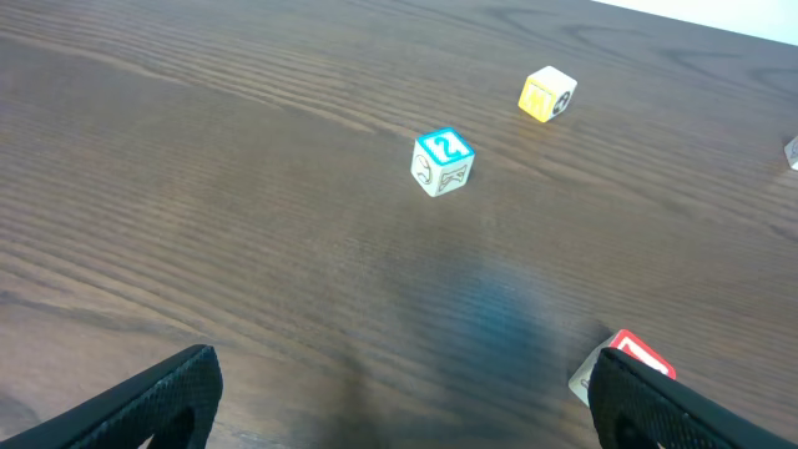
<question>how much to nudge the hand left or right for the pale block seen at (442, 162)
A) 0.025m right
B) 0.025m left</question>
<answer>A) 0.025m right</answer>
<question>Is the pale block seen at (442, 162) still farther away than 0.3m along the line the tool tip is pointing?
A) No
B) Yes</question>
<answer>A) No</answer>
